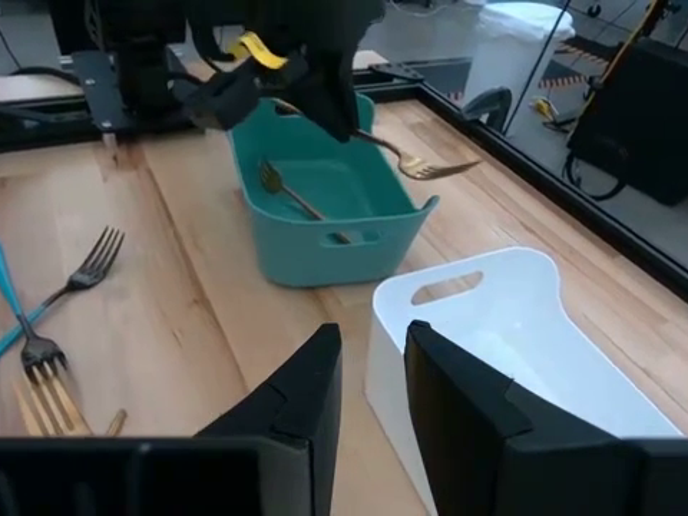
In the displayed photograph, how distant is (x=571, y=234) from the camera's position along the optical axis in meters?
0.482

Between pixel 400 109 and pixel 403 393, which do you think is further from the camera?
pixel 400 109

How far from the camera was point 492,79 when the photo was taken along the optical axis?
2219 millimetres

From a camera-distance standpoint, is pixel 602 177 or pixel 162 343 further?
pixel 602 177

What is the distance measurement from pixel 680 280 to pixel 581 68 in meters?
3.390

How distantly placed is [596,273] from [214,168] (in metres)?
0.387

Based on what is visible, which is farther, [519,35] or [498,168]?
[519,35]

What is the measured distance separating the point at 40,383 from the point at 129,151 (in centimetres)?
27.7

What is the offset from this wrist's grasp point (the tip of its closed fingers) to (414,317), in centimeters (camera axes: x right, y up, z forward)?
(3.8, -2.0, 19.7)

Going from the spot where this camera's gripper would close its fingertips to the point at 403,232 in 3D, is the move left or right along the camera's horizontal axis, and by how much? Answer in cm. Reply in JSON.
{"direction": "right", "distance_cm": 3.6}

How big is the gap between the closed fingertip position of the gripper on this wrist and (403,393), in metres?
0.161

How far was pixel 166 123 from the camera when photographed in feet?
1.640

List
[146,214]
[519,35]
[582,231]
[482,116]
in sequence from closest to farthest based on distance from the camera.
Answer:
[146,214]
[582,231]
[482,116]
[519,35]

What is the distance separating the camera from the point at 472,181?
532 millimetres

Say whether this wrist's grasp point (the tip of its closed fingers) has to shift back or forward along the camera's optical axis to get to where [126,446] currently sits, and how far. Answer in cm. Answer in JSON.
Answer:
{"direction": "back", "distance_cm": 7.5}

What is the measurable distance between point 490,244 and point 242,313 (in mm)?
247

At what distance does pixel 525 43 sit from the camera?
204.7cm

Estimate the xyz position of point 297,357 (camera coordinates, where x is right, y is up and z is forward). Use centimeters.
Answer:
(-0.9, -1.8, 8.5)

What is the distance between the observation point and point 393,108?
25.32 inches

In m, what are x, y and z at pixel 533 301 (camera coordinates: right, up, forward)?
(0.132, -0.030, 0.327)

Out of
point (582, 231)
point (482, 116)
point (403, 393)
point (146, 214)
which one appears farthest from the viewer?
point (482, 116)

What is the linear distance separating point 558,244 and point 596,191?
1.993 m

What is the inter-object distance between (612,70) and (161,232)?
2.313m

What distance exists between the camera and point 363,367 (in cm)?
32.6

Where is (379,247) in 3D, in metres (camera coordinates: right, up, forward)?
(0.026, 0.008, 0.352)

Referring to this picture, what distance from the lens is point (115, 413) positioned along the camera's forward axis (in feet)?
0.904

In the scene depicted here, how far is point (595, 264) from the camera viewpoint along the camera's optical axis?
0.450 m
